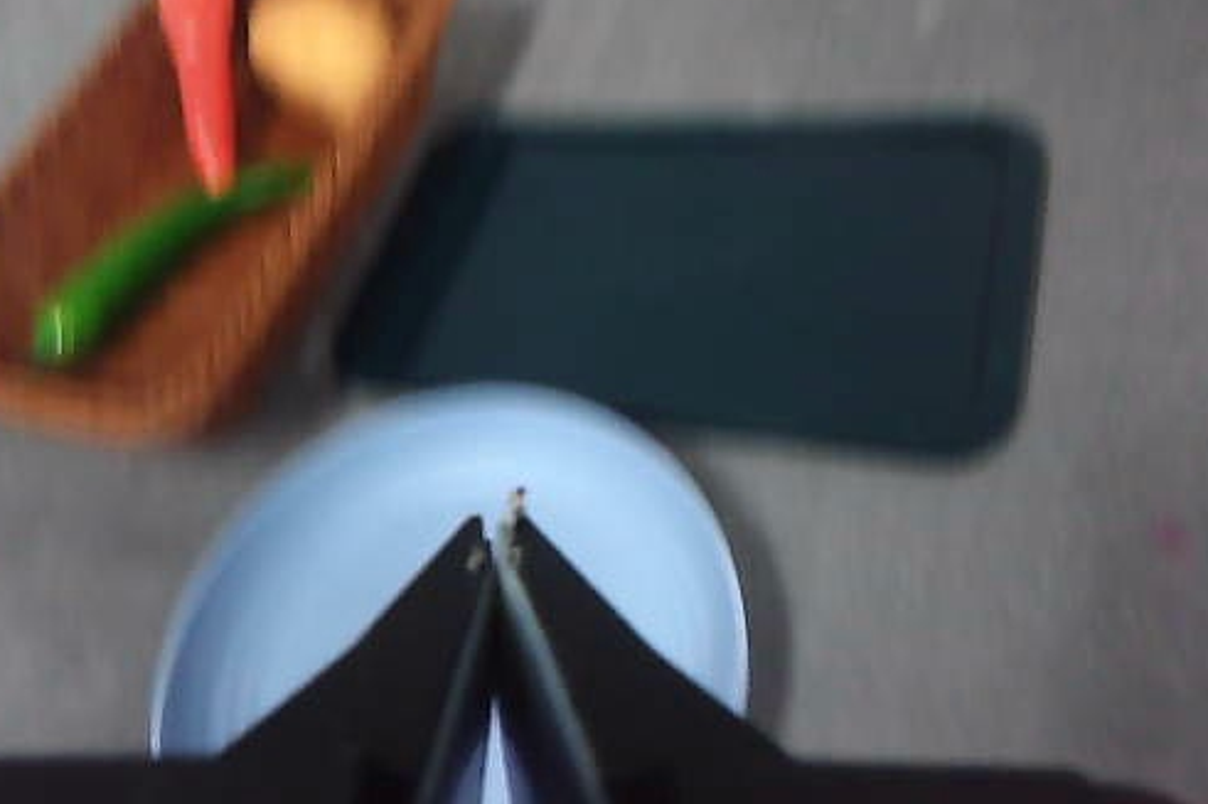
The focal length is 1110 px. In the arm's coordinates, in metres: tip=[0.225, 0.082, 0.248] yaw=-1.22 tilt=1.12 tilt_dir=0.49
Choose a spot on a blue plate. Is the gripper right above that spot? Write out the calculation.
Blue plate: at (333, 559)
Spot straight below the gripper: below the picture
Error right in the picture ≈ -0.129 m
Error up in the picture ≈ 0.155 m
Picture right, in the arm's axes = (cos(yaw), sin(yaw)) = (cos(-1.22), sin(-1.22)) = (0.344, -0.939)
Picture up, in the arm's axes = (-sin(yaw), cos(yaw)) = (0.939, 0.344)
Move = error right × picture right + error up × picture up = -0.129 × (0.344, -0.939) + 0.155 × (0.939, 0.344) = (0.101, 0.174) m
Target = tip + move = (0.225, 0.082) + (0.101, 0.174) = (0.326, 0.256) m
Distance to move = √(0.101² + 0.174²) = 0.201 m
Lined up (within 0.02 m)? 0.201 ≥ 0.02, so no
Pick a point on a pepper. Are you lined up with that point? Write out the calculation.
Pepper: at (161, 259)
Spot straight below the gripper: below the picture
Error right in the picture ≈ -0.217 m
Error up in the picture ≈ 0.305 m
Picture right, in the arm's axes = (cos(yaw), sin(yaw)) = (cos(-1.22), sin(-1.22)) = (0.344, -0.939)
Picture up, in the arm's axes = (-sin(yaw), cos(yaw)) = (0.939, 0.344)
Move = error right × picture right + error up × picture up = -0.217 × (0.344, -0.939) + 0.305 × (0.939, 0.344) = (0.212, 0.309) m
Target = tip + move = (0.225, 0.082) + (0.212, 0.309) = (0.437, 0.391) m
Distance to move = √(0.212² + 0.309²) = 0.375 m
Lined up (within 0.02 m)? 0.375 ≥ 0.02, so no
